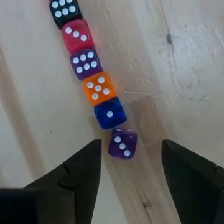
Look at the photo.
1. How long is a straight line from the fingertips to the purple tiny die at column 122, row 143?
The gap is 0.3 in.
